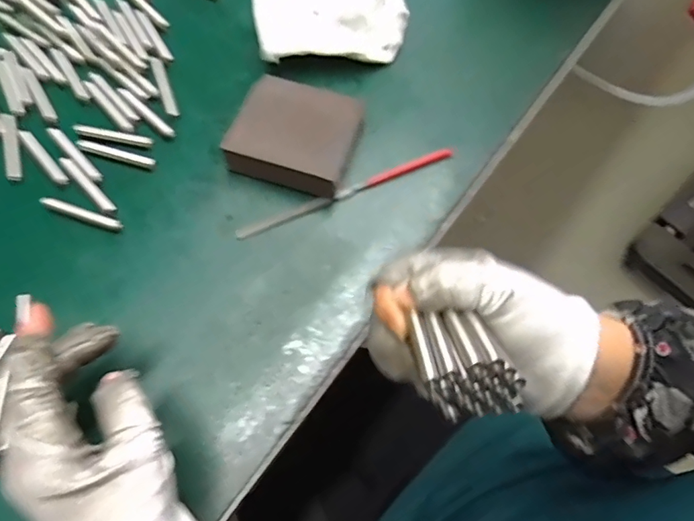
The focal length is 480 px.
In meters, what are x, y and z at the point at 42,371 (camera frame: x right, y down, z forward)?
(-0.135, 0.049, 0.197)

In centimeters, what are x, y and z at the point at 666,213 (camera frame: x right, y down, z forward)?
(69.2, -9.8, 111.7)

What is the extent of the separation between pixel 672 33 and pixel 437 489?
51.2cm

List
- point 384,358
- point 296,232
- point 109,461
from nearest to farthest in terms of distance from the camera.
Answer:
point 109,461
point 384,358
point 296,232

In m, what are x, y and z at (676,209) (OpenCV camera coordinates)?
(0.717, -0.107, 1.125)

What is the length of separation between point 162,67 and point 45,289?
0.19 meters

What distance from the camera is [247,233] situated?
1.048 feet

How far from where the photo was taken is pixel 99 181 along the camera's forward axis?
0.33 meters

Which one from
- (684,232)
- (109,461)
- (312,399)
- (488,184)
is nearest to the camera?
(109,461)

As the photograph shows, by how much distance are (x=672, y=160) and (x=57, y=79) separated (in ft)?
4.03

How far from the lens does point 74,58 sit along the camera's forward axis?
0.37 m

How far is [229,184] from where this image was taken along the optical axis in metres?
0.33

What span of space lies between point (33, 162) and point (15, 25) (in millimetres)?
136

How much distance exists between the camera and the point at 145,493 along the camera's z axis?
7.79 inches

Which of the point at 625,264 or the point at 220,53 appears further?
the point at 625,264

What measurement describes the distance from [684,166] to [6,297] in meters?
1.30

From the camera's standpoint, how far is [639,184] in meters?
1.12

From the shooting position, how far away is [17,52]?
36.8 centimetres

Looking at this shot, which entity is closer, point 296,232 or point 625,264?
point 296,232

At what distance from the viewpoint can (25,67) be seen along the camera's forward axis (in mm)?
364

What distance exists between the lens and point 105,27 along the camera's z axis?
0.38 metres

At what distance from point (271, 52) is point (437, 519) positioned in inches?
15.58
